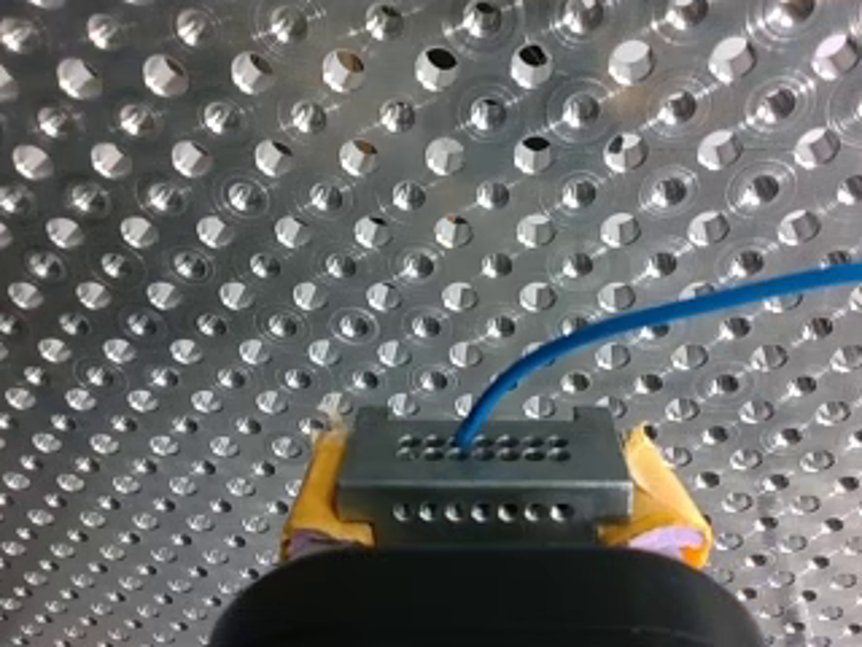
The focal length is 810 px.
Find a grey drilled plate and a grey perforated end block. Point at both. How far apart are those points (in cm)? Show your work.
Grey drilled plate: pixel (262, 208), depth ~ 19.7 cm
Grey perforated end block: pixel (523, 489), depth ~ 11.0 cm
Gap in the image plane ~ 7.8 cm
Depth gap = 19.7 - 11.0 = 8.7 cm
Total distance = sqrt(gap in the image plane**2 + depth gap**2) = sqrt(7.8**2 + 8.7**2) = 11.7 cm
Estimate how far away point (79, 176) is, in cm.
19.6
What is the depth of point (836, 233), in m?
0.19
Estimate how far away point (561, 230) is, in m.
0.19
